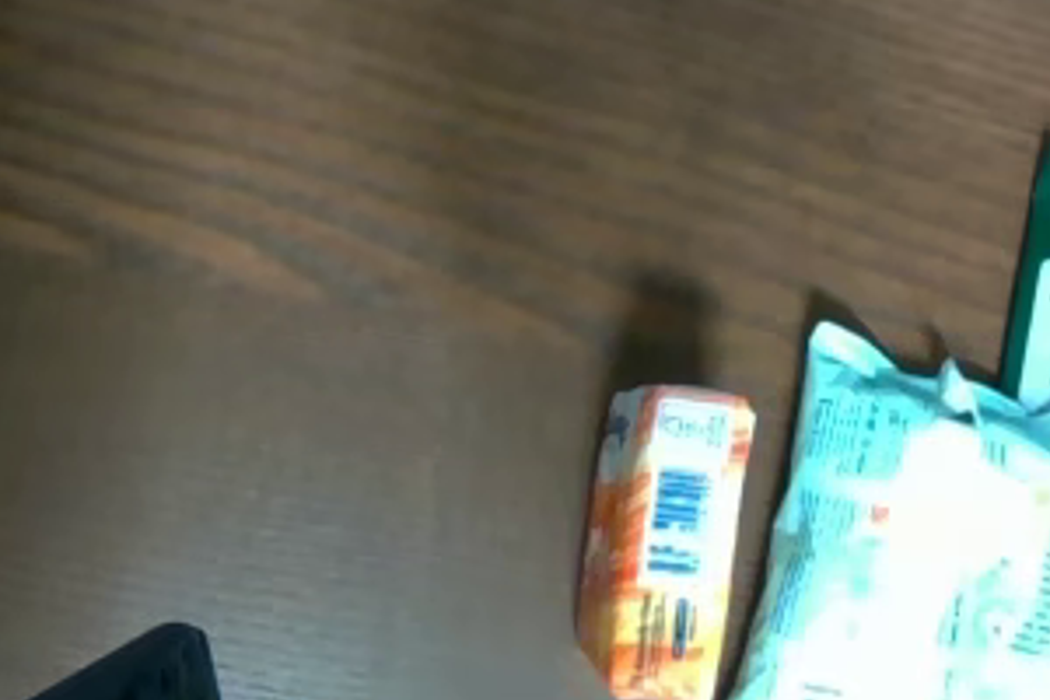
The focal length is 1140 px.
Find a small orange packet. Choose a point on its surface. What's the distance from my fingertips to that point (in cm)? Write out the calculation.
Where the fingertips would meet: pixel (662, 694), depth ≈ 9.5 cm
Small orange packet: pixel (677, 432), depth ≈ 27.5 cm
Forward = object depth - fingertip depth = 27.5 - 9.5 = 18.0 cm
Right of the fingertips ≈ 0.2 cm
Down from the fingertips ≈ 0.0 cm
Straight-line distance = √(forward² + right² + down²) = √(18.0² + 0.2² + 0.0²) = 18.0 cm
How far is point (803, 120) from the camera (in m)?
0.348
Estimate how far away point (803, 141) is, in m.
0.348
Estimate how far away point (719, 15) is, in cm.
34.7
